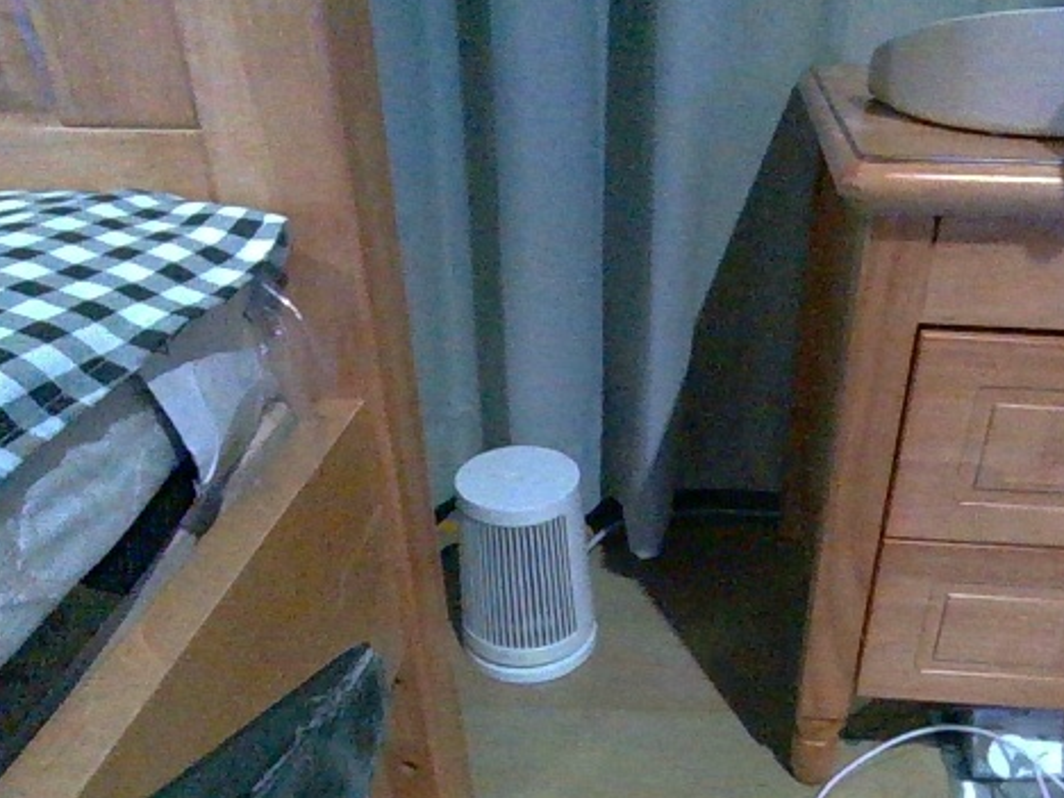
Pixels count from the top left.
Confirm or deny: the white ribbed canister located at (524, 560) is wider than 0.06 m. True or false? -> true
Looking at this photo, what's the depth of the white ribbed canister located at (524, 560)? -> about 0.82 m
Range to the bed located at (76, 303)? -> about 0.30 m
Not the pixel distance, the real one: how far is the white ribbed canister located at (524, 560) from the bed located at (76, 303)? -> about 0.54 m
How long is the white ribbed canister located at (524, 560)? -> about 0.23 m
